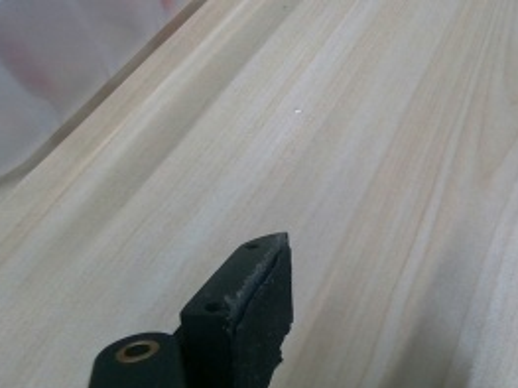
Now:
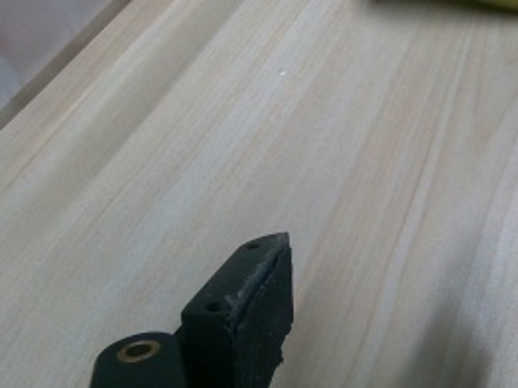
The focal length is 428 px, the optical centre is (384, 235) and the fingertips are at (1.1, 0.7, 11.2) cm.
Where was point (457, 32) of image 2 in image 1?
[462, 75]
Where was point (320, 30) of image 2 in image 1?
[333, 72]
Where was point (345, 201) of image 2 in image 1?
[354, 234]
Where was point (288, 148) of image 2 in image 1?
[301, 183]
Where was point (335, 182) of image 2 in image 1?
[344, 215]
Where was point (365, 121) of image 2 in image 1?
[374, 157]
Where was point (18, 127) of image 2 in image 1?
[54, 161]
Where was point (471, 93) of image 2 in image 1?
[476, 132]
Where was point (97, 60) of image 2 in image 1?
[128, 99]
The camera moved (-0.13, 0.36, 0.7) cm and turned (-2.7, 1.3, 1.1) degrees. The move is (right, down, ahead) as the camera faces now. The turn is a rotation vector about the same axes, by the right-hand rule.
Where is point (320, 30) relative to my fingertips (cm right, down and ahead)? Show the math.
Same point in image 1: (333, 72)
Lens distortion: small
With the camera's turn undone = (333, 72) rotated by (2.7, -1.3, -1.1) degrees = (319, 49)
Parallax in y = 49 - 30 = 19 px
Pixels from centre = 49 - 235 = -186 px
Depth = (focal length · move down - pixels from centre · move ahead) / parallax = (428 · 0.36 - (-186) · 0.7) / 19 = (154.08 - (-130.2)) / 19 = 284.28 / 19 = 15.0 cm
Right of the camera = (x - centre x) · depth / focal length = (320 - 384) · 15.0 / 428 = -2.2 cm
Down from the camera = (y - centre y) · depth / focal length = (30 - 235) · 15.0 / 428 = -7.2 cm
From the fingertips = (right, down, depth) - fingertips = (-2.2, -7.2, 15.0) - (1.1, 0.7, 11.2) = (-3.3, -7.9, 3.8) cm
Between the fingers? no
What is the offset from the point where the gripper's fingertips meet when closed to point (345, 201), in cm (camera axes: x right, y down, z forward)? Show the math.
Same point in image 1: (354, 234)
Lens distortion: small
With the camera's turn undone = (354, 234) rotated by (2.7, -1.3, -1.1) degrees = (344, 214)
Parallax in y = 214 - 201 = 13 px
Pixels from centre = 214 - 235 = -21 px
Depth = (focal length · move down - pixels from centre · move ahead) / parallax = (428 · 0.36 - (-21) · 0.7) / 13 = (154.08 - (-14.7)) / 13 = 168.78 / 13 = 13.0 cm
Right of the camera = (x - centre x) · depth / focal length = (345 - 384) · 13.0 / 428 = -1.2 cm
Down from the camera = (y - centre y) · depth / focal length = (201 - 235) · 13.0 / 428 = -1.0 cm
From the fingertips = (right, down, depth) - fingertips = (-1.2, -1.0, 13.0) - (1.1, 0.7, 11.2) = (-2.3, -1.7, 1.8) cm
Between the fingers? no
